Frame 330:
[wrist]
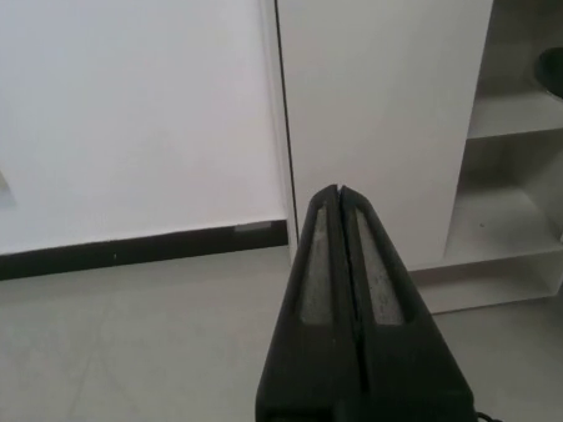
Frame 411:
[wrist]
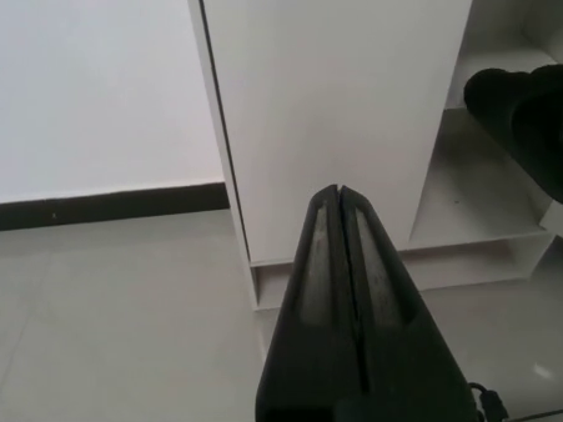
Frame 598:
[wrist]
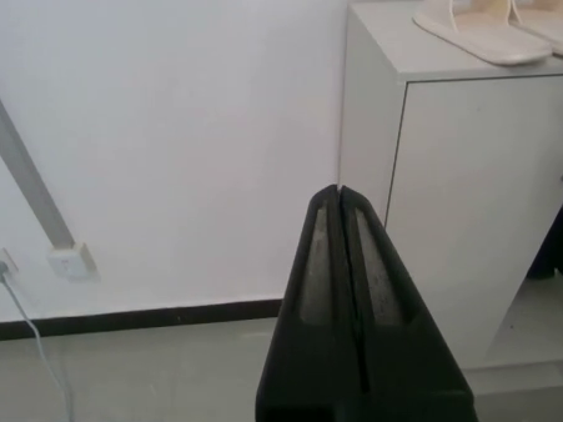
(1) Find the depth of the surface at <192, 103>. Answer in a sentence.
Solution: That's 67.6 centimeters.
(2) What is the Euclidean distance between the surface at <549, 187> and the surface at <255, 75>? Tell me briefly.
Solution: About 45.5 centimeters, straight-line.
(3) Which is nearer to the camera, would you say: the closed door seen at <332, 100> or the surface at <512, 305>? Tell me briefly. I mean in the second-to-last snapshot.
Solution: The closed door seen at <332, 100>.
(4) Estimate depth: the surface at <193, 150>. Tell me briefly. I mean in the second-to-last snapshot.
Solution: Maybe 74.5 centimeters.
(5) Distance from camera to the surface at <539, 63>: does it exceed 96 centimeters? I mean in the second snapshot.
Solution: no
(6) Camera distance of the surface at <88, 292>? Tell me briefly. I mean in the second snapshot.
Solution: 73.4 centimeters, roughly.
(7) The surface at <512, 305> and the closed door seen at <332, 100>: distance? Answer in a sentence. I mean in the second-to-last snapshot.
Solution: It's about 52.6 centimeters.
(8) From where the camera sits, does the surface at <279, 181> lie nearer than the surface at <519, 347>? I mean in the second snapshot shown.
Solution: yes
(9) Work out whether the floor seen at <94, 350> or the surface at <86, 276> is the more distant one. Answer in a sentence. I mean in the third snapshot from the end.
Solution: The surface at <86, 276> sits farther back.
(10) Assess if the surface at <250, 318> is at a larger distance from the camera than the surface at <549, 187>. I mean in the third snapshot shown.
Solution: yes
